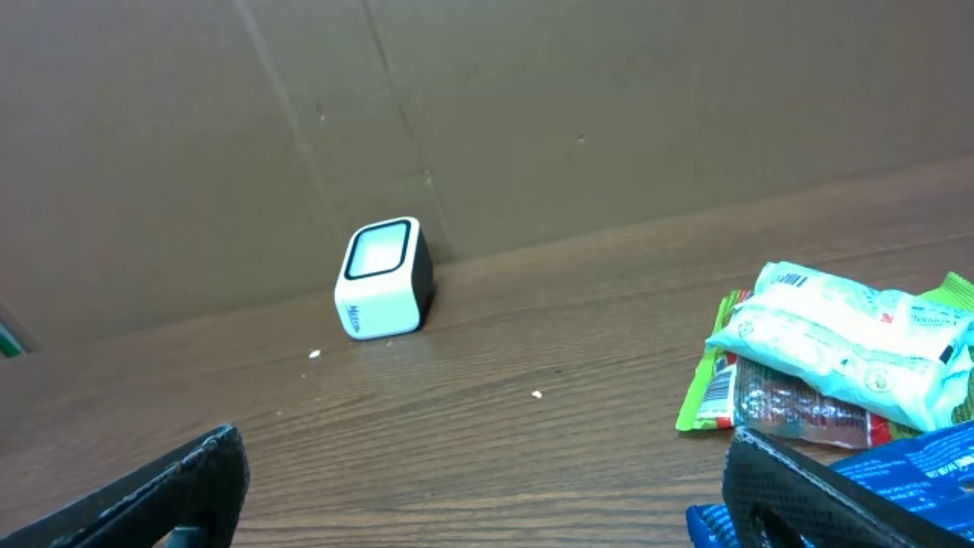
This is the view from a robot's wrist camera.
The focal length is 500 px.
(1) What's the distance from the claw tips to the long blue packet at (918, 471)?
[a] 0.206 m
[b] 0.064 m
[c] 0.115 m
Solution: [a]
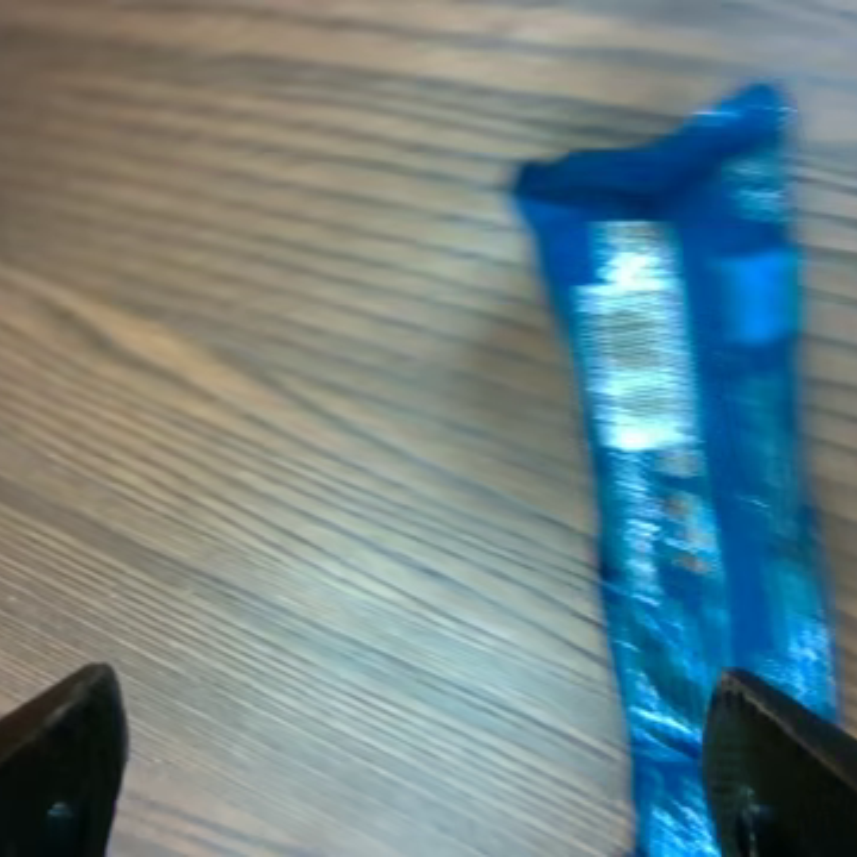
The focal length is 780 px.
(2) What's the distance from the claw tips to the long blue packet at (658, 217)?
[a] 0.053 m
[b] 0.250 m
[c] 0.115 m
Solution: [c]
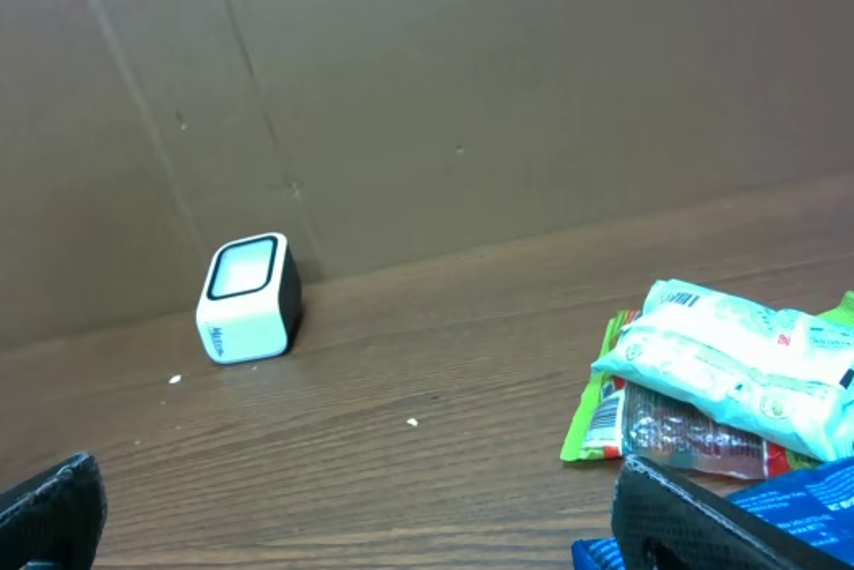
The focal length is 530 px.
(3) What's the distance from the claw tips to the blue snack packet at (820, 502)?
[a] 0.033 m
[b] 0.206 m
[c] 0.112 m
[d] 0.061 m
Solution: [b]
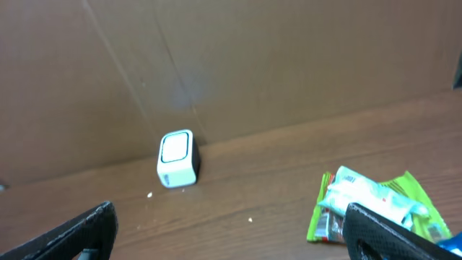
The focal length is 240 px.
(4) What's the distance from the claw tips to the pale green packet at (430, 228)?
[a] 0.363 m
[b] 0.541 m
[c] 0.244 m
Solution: [a]
